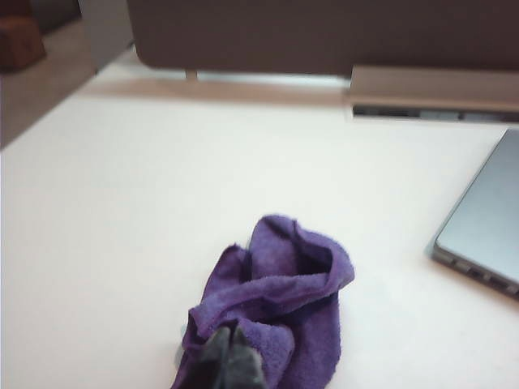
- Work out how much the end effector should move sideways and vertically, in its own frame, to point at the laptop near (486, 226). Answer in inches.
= 9.2 to the right, 5.3 down
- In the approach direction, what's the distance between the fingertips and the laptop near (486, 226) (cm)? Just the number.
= 25.8
